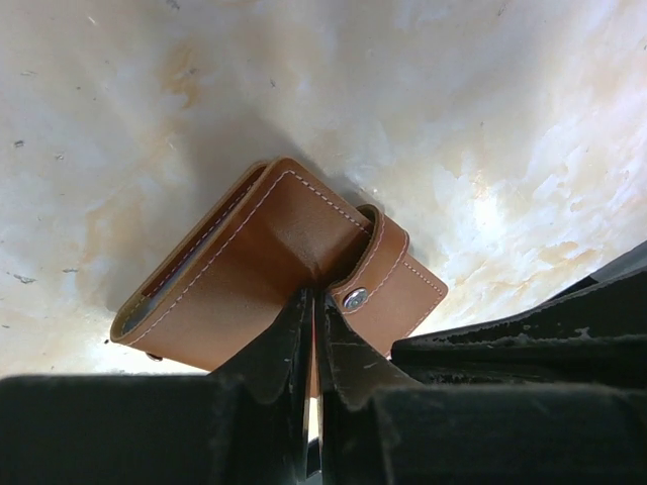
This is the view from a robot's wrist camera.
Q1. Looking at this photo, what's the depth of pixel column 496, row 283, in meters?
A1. 0.231 meters from the camera.

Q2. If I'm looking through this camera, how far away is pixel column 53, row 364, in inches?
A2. Somewhere near 5.5 inches.

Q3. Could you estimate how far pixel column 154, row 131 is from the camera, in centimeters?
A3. Maybe 11.0 centimeters.

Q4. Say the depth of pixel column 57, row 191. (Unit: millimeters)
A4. Its depth is about 108 millimeters.

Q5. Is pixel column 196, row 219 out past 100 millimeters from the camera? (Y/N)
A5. Y

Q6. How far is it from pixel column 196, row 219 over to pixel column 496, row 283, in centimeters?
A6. My estimate is 16.6 centimeters.

